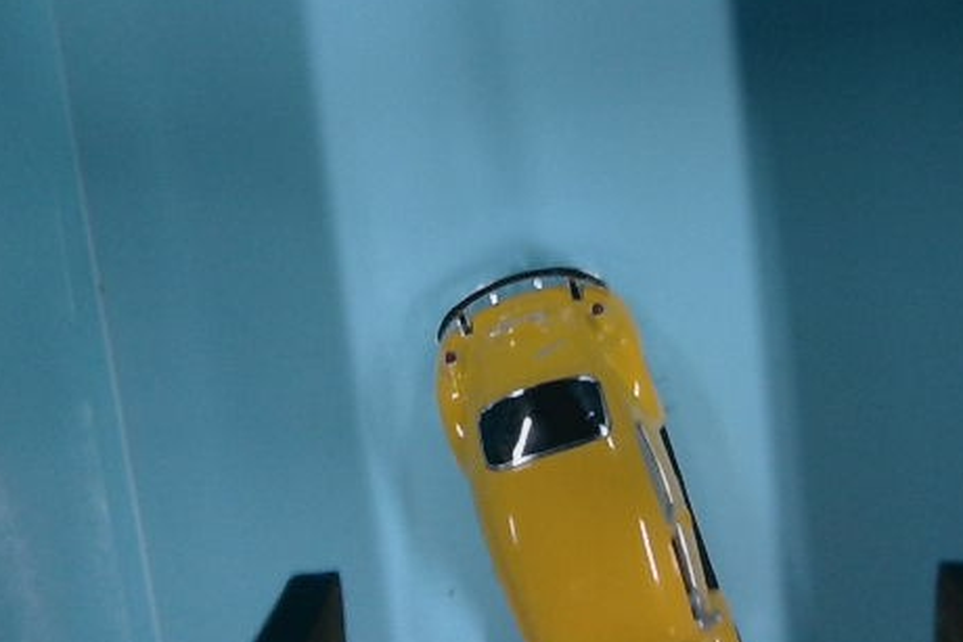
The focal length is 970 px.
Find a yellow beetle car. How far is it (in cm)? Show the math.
Location: (545, 390)
Endpoints: (492, 551), (683, 488)
Apparent size = √((683 - 492)² + (551 - 488)²) = 201 px
Physical size ≈ 4.2 cm
Distance from the camera = focal length · physical size / apparent size = 970 · 4.2 / 201 = 20.3 cm
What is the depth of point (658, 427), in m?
0.21
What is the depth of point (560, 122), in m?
0.23
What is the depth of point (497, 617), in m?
0.24
